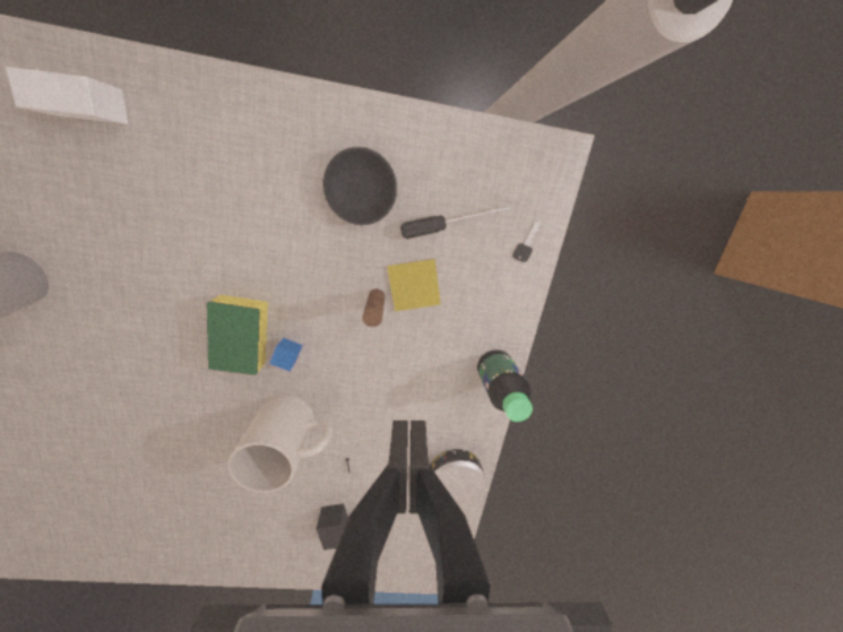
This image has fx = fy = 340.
- end effector lateral offset to the bottle at [505, 385]: 11.1 centimetres right.
- shift to point the jaws at the cylinder at [374, 308]: 3.9 centimetres left, 0.6 centimetres up.
- hand-frame displacement to the tile at [414, 285]: 0.4 centimetres right, 1.7 centimetres up, 29.0 centimetres forward.
- forward reach from the jaw tips to the screwdriver at [435, 224]: 27.1 centimetres.
